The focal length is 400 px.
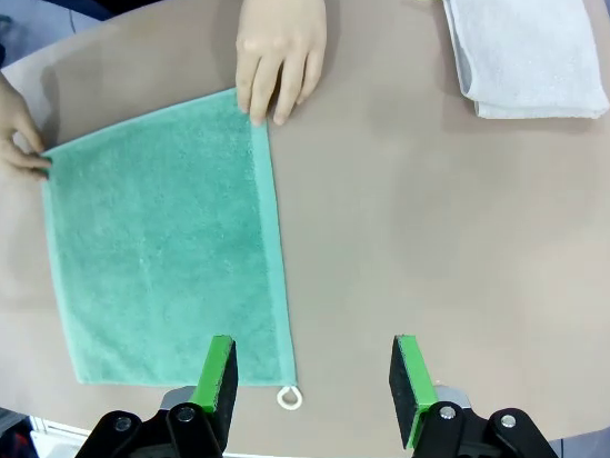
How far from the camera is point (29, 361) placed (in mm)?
523

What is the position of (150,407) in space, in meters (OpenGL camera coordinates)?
(-0.210, -0.240, -0.483)

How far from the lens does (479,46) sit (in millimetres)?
379

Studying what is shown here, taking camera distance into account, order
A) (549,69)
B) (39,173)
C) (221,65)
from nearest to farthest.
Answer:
(549,69) < (221,65) < (39,173)

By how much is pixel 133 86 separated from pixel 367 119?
0.294m

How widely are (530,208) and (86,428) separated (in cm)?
68.3

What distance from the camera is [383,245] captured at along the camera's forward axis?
1.379 feet

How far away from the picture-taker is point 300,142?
430 mm

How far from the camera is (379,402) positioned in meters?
0.429

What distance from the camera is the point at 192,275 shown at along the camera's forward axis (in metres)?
0.459

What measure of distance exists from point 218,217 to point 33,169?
0.945 ft

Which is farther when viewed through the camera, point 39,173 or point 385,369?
point 39,173

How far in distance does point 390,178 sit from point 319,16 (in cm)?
18.3

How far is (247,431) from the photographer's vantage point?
0.460 metres

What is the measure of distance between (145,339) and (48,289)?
18.2cm

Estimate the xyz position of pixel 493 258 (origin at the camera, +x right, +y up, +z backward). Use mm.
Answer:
(203, -30, -400)

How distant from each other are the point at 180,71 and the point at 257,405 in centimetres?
41.6

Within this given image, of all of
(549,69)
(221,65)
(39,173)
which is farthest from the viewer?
(39,173)

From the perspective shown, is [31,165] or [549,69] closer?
[549,69]

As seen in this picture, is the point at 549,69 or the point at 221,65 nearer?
the point at 549,69

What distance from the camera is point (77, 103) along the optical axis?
0.480m

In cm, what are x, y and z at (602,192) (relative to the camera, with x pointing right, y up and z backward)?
(34.0, 4.7, -37.2)

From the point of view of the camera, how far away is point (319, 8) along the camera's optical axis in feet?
1.189
